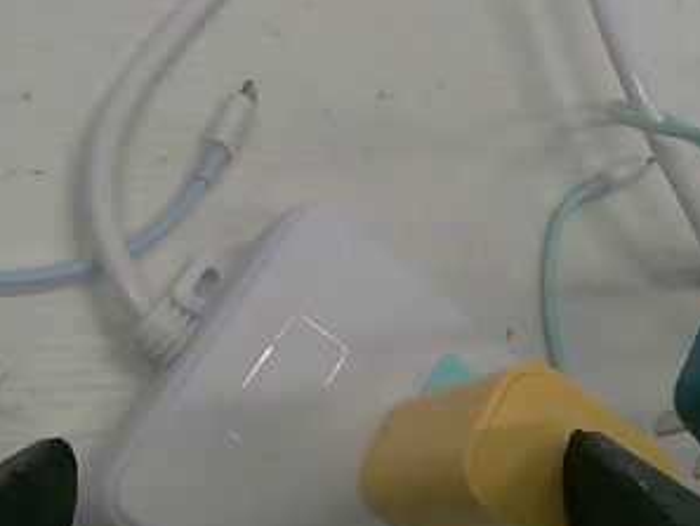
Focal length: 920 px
Q1. hey which is further back, the point at column 248, row 376 or the point at column 203, row 161
1. the point at column 203, row 161
2. the point at column 248, row 376
A1. 1

Q2. Please tell me the depth of the point at column 144, row 513 as seen from the camera.
1. 161mm
2. 49mm
3. 89mm
A2. 1

Q3. Which one is closer up, the point at column 170, row 279 or the point at column 689, row 152?
1. the point at column 689, row 152
2. the point at column 170, row 279
A3. 2

